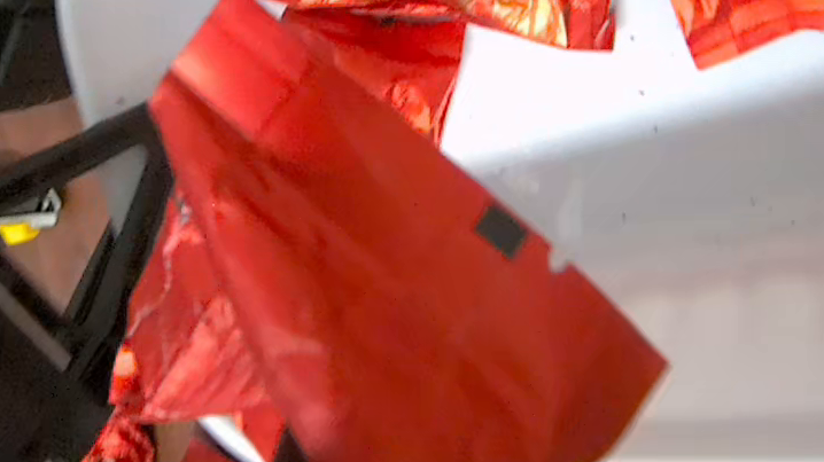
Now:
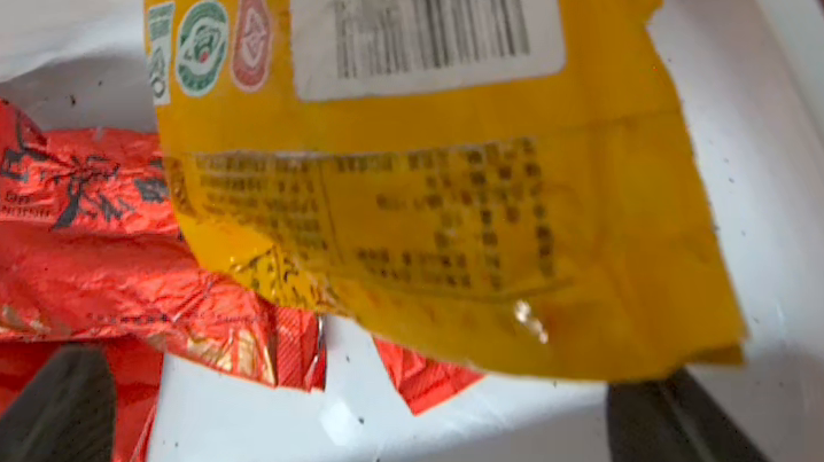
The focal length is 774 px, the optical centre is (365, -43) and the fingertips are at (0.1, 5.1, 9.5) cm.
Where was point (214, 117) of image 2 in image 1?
out of view
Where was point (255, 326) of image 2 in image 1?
out of view
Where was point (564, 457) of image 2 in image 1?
out of view
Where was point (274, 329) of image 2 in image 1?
[569, 0]
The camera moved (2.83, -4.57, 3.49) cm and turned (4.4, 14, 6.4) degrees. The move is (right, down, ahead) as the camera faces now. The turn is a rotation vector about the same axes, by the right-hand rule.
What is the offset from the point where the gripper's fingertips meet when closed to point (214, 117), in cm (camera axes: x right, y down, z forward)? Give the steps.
Match in image 1: out of view, so can't triangulate
Depth ≈ 12.1 cm
Right of the camera ≈ -2.4 cm
Down from the camera ≈ 2.3 cm
From the fingertips = (right, down, depth) − fingertips = (-2.4, 2.3, 12.1) − (0.1, 5.1, 9.5) = (-2.5, -2.8, 2.6) cm
Would the fingertips close on that exact spot? no
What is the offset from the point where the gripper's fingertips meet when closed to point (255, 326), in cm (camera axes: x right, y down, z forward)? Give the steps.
Match in image 1: out of view, so can't triangulate
Depth ≈ 15.9 cm
Right of the camera ≈ -2.3 cm
Down from the camera ≈ 7.1 cm
From the fingertips = (right, down, depth) − fingertips = (-2.3, 7.1, 15.9) − (0.1, 5.1, 9.5) = (-2.4, 2.0, 6.4) cm
Would the fingertips close on that exact spot? no
